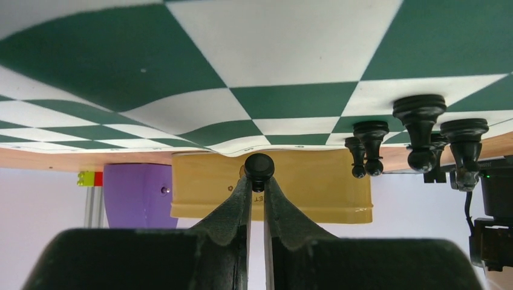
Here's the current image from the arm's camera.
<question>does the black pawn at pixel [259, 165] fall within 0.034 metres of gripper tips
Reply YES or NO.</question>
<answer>YES</answer>
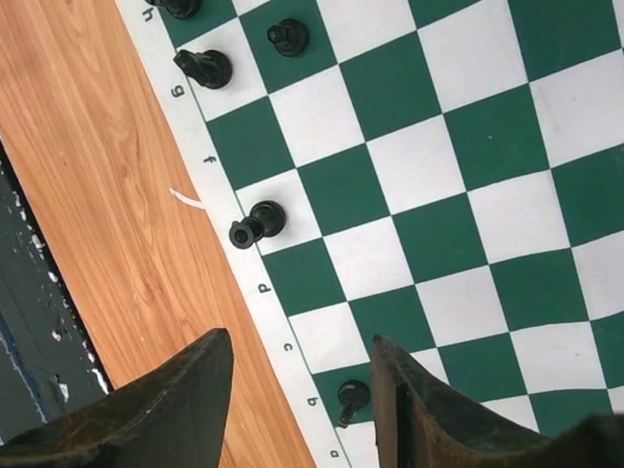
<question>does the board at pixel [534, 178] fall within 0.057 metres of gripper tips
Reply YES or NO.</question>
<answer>NO</answer>
